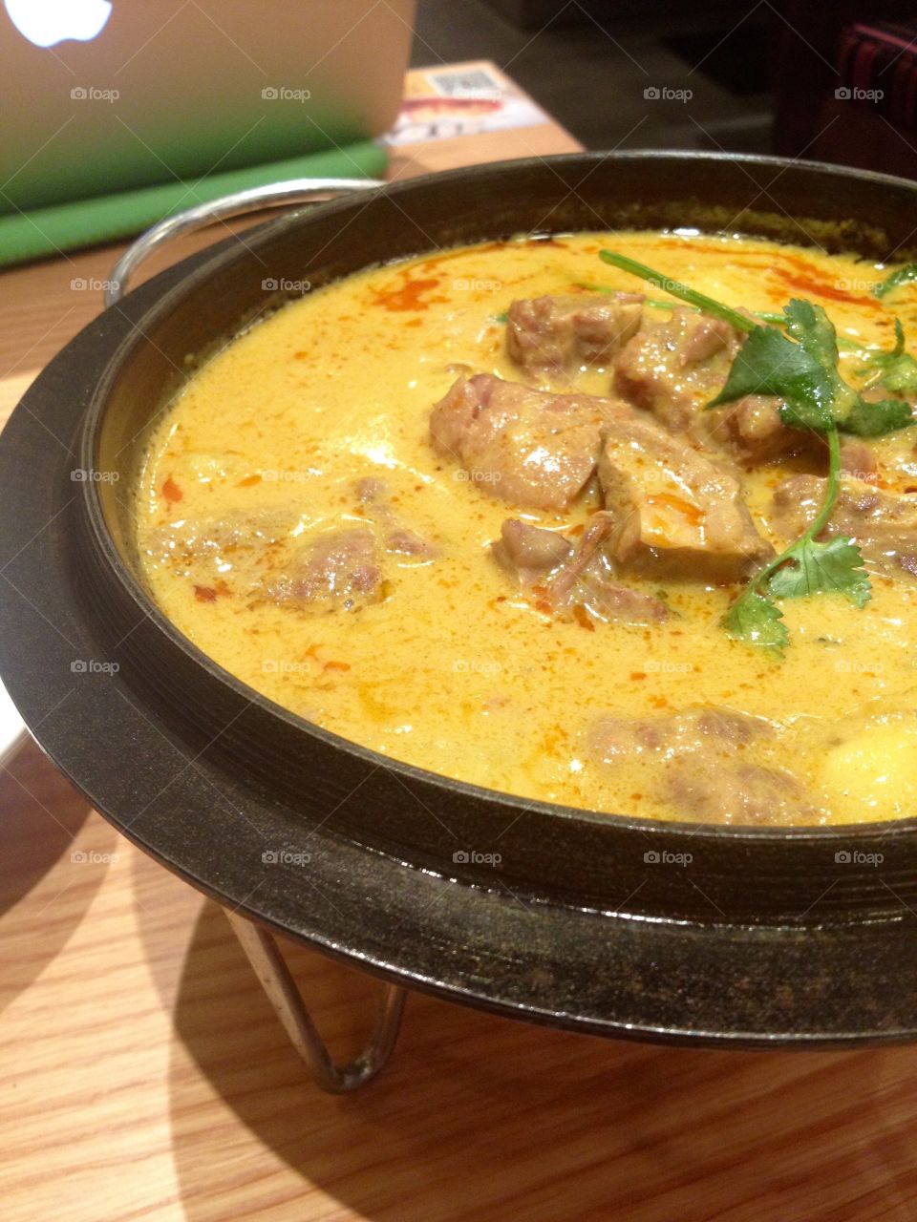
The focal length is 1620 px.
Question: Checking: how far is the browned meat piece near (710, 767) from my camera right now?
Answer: 296mm

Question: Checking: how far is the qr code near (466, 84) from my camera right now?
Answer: 688mm

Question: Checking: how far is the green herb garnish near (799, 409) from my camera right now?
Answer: 352mm

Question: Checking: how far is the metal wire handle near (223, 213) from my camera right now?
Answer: 407mm

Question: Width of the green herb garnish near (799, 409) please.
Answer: 45mm

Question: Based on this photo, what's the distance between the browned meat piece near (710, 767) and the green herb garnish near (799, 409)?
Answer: 96mm

